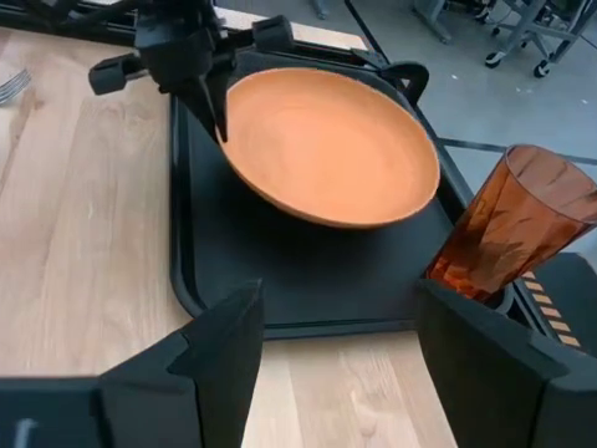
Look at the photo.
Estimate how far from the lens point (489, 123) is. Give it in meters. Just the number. 2.731
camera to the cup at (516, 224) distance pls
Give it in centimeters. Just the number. 30.9
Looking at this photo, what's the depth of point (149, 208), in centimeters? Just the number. 37.6
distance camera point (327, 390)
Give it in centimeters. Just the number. 31.3
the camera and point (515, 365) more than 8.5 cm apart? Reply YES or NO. NO
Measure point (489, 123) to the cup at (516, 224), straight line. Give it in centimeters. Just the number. 275.9
